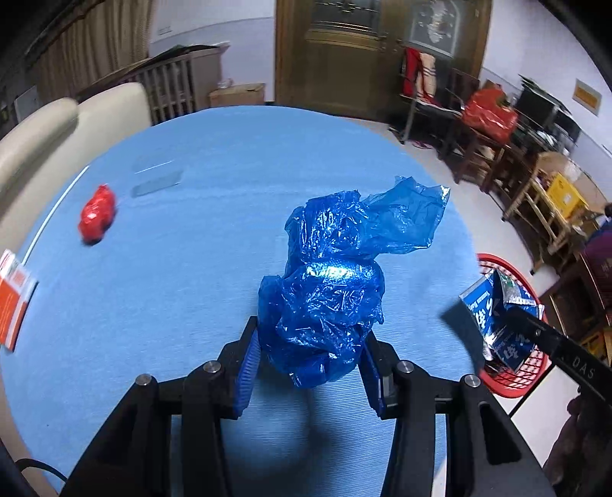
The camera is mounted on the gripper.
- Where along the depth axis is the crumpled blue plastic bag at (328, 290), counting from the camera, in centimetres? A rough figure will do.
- The crumpled blue plastic bag at (328, 290) sits about 10 cm away.
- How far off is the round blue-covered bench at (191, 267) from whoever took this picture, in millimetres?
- Roughly 215 mm from the viewpoint.
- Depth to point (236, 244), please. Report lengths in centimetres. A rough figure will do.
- Its depth is about 24 cm.
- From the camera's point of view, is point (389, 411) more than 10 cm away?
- no
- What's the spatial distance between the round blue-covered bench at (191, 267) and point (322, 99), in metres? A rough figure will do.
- Close to 2.51 m.
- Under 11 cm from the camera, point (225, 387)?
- yes
